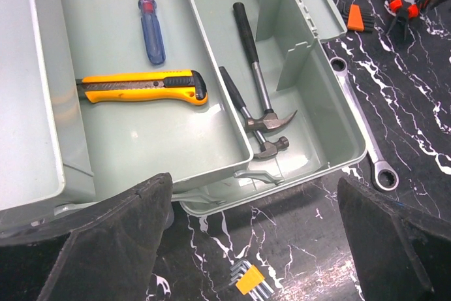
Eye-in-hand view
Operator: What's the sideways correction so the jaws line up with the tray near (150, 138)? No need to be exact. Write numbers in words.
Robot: eleven centimetres to the left
